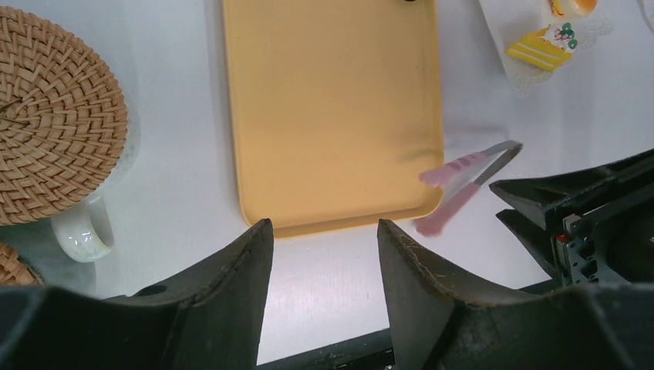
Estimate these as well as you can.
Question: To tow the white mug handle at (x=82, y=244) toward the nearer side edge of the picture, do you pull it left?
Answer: Yes

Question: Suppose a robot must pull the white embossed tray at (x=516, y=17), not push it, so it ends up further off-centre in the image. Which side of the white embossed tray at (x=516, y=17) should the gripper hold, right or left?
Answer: Right

